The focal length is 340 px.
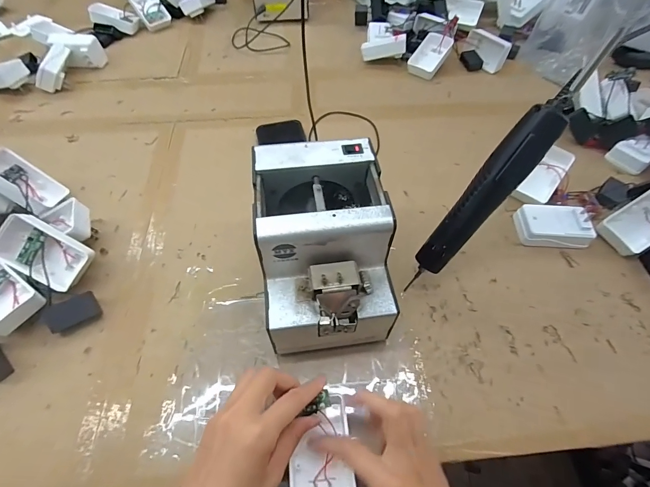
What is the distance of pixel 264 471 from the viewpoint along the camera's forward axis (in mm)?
256

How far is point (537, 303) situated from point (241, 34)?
0.797 m

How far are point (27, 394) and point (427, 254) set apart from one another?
448 millimetres

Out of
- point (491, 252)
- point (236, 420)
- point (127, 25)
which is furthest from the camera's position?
point (127, 25)

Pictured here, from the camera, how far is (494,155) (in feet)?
1.132

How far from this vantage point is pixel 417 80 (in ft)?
2.253

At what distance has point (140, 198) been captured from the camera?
0.504m

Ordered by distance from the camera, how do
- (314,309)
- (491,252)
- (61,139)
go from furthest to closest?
1. (61,139)
2. (491,252)
3. (314,309)

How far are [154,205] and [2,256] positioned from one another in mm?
175

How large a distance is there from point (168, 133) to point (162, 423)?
0.451 metres

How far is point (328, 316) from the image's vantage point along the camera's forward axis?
321 mm

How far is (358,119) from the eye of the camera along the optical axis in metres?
0.608

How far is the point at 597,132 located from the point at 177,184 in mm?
682

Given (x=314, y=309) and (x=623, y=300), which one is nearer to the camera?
(x=314, y=309)

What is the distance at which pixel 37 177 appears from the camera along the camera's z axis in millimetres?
475

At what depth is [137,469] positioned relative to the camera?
317mm

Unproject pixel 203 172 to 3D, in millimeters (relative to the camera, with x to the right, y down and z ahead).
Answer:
(-187, -110, 527)

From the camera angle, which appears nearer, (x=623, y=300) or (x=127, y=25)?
(x=623, y=300)

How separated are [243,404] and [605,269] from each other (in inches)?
18.46

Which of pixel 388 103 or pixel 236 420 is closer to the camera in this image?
pixel 236 420

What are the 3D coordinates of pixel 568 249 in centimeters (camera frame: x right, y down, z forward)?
(32.7, 0.8, 45.8)

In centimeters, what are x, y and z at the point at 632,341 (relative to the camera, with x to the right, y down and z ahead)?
(35.2, 11.2, 39.0)

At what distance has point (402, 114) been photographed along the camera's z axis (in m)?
0.630
